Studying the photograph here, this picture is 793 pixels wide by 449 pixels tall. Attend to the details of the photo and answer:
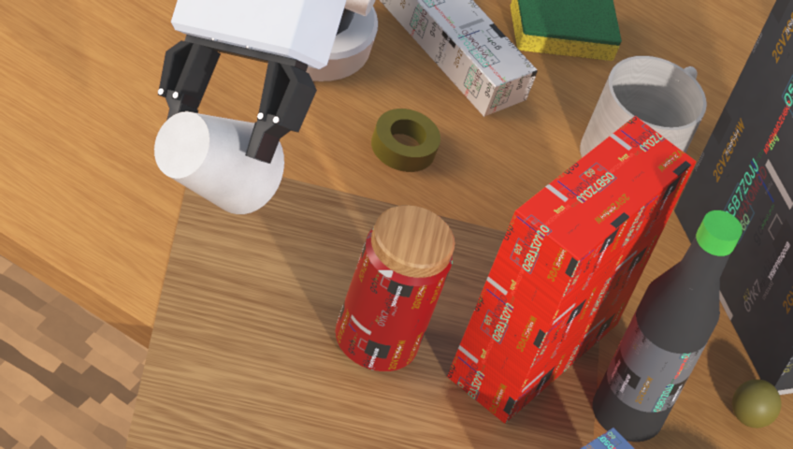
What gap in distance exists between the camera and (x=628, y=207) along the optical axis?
1823mm

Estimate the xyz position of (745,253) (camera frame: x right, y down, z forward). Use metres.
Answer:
(0.291, 0.024, 2.023)

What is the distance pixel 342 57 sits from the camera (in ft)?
6.926

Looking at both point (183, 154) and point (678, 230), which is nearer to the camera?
point (183, 154)

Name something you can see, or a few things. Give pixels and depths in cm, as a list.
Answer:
- sponge [567,27]: 221.5 cm
- ball [756,403]: 195.5 cm

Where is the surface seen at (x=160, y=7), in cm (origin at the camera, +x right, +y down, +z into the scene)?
(-20.9, -19.2, 214.4)

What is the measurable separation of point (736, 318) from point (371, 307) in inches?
13.89

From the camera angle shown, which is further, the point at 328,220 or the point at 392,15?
the point at 392,15

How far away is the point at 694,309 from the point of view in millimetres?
1832

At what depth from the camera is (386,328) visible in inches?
74.07

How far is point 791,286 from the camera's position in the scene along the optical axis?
6.437 feet

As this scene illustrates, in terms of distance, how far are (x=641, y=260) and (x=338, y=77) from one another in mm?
348

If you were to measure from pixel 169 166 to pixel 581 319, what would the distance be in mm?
348

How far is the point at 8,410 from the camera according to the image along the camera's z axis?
2.821 meters

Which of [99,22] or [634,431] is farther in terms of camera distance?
[99,22]

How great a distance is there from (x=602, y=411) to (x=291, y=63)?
15.10 inches

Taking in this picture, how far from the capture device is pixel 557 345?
6.220 feet

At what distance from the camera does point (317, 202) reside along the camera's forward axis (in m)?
2.033
